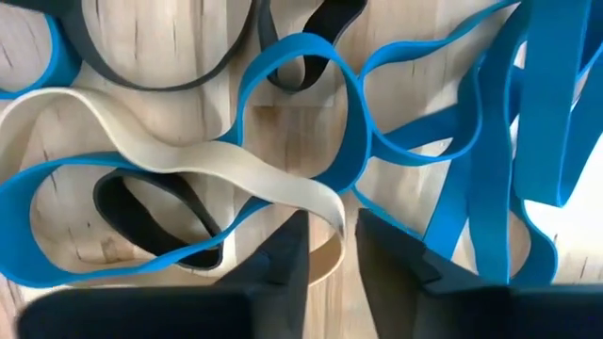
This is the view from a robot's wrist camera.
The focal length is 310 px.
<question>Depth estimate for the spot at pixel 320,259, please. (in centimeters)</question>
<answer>~13.2 cm</answer>
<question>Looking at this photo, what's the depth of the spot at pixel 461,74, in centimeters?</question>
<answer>~13.9 cm</answer>
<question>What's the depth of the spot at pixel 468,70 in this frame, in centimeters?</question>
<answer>~13.0 cm</answer>
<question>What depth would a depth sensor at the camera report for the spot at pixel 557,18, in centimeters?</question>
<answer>~10.4 cm</answer>
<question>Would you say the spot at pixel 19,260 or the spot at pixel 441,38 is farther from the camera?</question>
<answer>The spot at pixel 441,38</answer>
